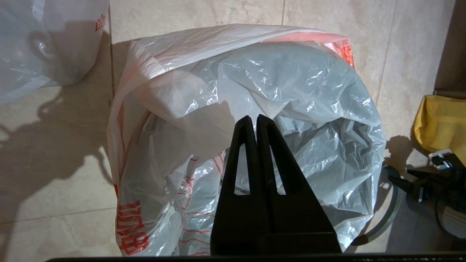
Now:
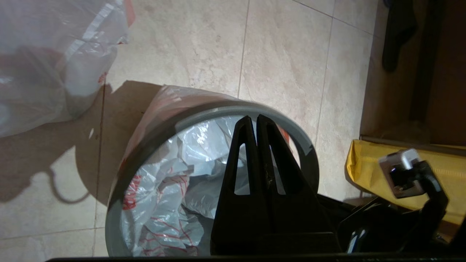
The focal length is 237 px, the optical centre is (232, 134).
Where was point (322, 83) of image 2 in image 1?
[391, 20]
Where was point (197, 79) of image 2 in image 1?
[227, 22]
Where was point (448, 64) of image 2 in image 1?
out of view
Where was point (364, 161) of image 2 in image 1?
[442, 122]
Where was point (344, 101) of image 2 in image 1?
[418, 44]
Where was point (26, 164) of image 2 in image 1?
[34, 138]
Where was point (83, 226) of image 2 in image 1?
[108, 205]
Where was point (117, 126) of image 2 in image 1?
hidden
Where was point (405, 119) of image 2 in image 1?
out of view
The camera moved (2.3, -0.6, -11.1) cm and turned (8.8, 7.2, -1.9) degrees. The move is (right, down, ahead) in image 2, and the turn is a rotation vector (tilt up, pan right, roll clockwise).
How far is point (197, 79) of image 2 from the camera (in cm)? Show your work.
Match in image 1: (227, 22)
Lens distortion: small
Without the rotation = (227, 22) rotated by (-8.8, -7.2, 1.9) degrees = (201, 62)
Shift in y = 62 - 79 = -17 px
Pixels from centre = 62 - 134 = -72 px
Depth = (focal length · move down - pixels from centre · move ahead) / shift = (237 · (-0.6) - (-72) · (-11.1)) / (-17) = (-142.2 - 799.2) / (-17) = -941.4 / (-17) = 55.4 cm
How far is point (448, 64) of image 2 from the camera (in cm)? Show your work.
Match in image 1: out of view, so can't triangulate
Depth by eye ≈ 87.8 cm
